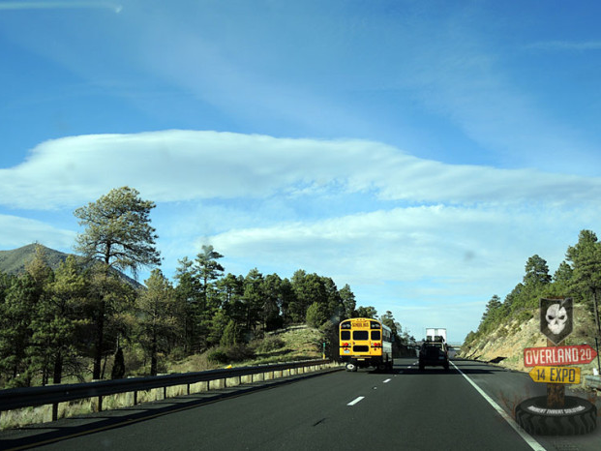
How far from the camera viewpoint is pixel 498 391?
1816 centimetres

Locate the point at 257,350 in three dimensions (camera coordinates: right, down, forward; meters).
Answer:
(-6.59, 19.34, 78.43)

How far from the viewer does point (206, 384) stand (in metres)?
19.6

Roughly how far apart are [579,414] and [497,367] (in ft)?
134

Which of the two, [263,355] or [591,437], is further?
[263,355]

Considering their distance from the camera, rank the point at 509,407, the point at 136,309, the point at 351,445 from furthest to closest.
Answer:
the point at 136,309 > the point at 509,407 > the point at 351,445

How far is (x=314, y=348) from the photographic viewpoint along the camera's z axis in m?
79.0

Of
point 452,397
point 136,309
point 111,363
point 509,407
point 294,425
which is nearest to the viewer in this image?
point 294,425

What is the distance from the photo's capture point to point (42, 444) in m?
8.16

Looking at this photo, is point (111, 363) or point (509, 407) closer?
point (509, 407)

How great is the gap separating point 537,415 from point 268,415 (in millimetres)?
6205

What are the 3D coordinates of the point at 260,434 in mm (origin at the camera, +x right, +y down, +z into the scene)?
(-711, 3725, 9080)

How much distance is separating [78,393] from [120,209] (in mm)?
29835

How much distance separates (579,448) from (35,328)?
1678 inches

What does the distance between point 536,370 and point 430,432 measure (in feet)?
14.2

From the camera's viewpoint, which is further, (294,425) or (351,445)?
(294,425)

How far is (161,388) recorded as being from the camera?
16621mm

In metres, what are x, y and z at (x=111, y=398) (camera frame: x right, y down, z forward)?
(-5.80, 5.30, 15.51)

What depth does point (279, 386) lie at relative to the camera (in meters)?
21.1

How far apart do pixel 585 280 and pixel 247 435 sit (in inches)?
2463

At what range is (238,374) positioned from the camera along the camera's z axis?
69.5 ft

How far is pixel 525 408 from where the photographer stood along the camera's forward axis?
729 centimetres

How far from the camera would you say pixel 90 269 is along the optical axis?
3664cm
